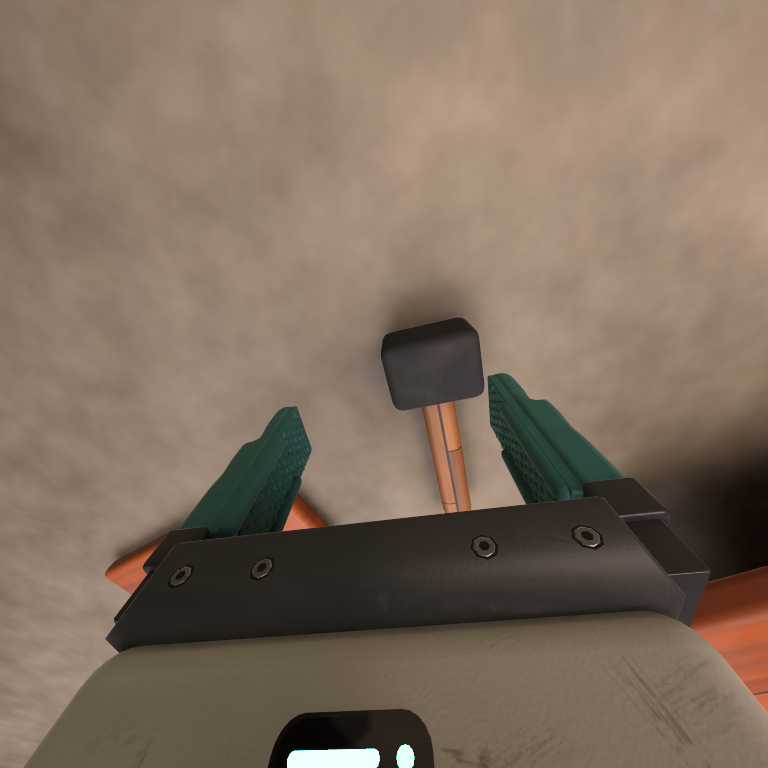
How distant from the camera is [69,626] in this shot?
489 mm

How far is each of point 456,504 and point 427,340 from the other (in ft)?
0.628

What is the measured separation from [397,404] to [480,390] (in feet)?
0.206

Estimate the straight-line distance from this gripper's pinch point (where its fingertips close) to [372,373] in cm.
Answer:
13.5

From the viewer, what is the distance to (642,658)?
0.037 m

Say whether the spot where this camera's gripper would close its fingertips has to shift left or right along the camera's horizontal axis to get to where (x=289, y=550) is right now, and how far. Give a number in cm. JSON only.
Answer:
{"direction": "left", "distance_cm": 2.4}

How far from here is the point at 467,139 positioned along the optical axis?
0.208m

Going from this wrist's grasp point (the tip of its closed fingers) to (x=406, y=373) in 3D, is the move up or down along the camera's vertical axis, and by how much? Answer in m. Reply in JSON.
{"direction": "up", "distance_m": 0.023}

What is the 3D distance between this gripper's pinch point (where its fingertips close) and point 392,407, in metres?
0.146

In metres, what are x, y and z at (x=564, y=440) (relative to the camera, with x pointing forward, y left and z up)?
(0.090, -0.054, -0.017)

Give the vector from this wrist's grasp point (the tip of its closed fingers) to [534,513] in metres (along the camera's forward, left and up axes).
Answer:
(-0.094, -0.025, -0.010)

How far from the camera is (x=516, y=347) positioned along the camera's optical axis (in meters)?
0.269

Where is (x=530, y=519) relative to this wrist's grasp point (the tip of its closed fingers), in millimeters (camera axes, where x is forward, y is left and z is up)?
(-95, -23, -10)

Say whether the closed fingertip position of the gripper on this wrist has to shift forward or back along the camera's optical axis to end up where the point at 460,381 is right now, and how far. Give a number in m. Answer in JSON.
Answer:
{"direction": "forward", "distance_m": 0.067}

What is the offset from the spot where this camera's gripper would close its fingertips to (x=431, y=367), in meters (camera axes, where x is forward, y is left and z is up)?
(0.063, -0.029, 0.028)

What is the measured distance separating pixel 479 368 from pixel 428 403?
0.045m

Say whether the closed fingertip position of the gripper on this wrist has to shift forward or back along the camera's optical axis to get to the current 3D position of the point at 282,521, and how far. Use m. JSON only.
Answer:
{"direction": "back", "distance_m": 0.038}

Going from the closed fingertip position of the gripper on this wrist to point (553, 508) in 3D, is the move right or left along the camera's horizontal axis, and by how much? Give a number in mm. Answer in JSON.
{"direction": "right", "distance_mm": 29}

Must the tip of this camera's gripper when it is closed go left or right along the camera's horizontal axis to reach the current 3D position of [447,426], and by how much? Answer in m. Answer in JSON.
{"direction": "right", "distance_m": 0.053}

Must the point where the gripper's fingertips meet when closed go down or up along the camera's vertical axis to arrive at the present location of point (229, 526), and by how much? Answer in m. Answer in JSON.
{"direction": "down", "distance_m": 0.025}
